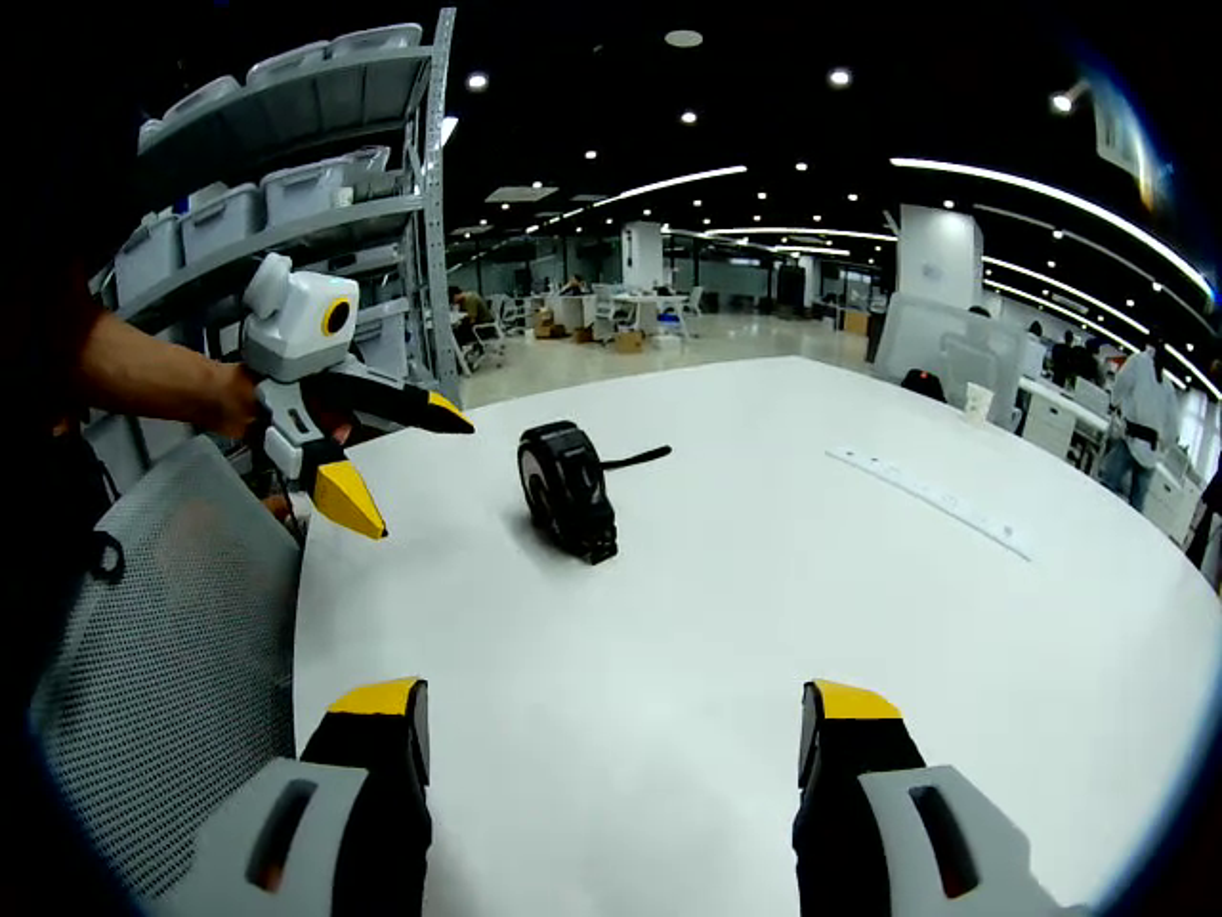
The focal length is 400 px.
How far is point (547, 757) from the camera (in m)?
0.16
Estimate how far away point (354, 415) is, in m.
0.26
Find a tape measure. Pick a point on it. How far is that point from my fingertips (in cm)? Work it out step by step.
Where the fingertips would meet: pixel (630, 671), depth ≈ 12.5 cm
Tape measure: pixel (569, 490), depth ≈ 28.5 cm
Ahead = object depth − fingertip depth = 28.5 − 12.5 = 16.0 cm
Right of the fingertips ≈ -3.8 cm
Down from the fingertips ≈ -6.0 cm
Distance = √(ahead² + right² + down²) = √(16.0² + (-3.8)² + (-6.0)²) = 17.5 cm
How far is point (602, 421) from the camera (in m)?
0.55
